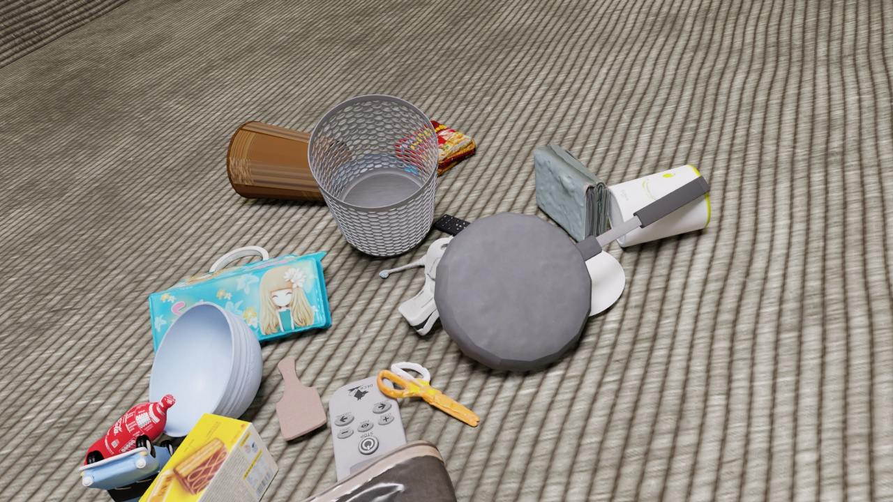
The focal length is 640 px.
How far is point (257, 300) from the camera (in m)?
0.809
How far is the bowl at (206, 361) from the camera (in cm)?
73.1
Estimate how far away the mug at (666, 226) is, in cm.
80.7
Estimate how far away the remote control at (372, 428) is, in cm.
66.6
